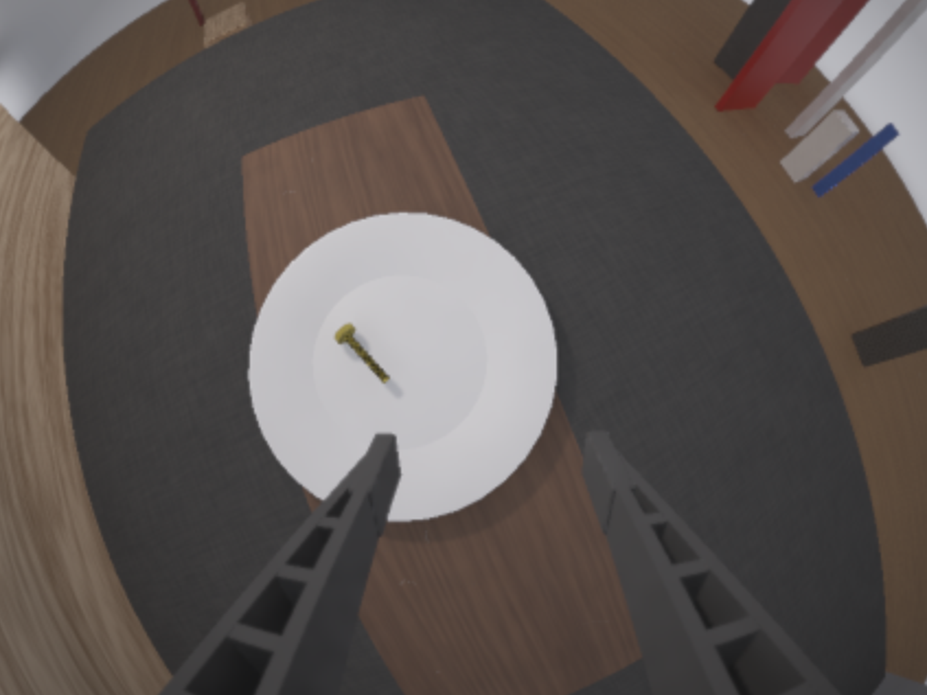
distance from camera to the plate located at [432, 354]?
Approximately 30.4 cm
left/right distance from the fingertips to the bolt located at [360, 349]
Left 10.1 cm
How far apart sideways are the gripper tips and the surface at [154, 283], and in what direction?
Left 35.9 cm
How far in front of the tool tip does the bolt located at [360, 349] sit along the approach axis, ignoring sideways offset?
Approximately 17.2 cm
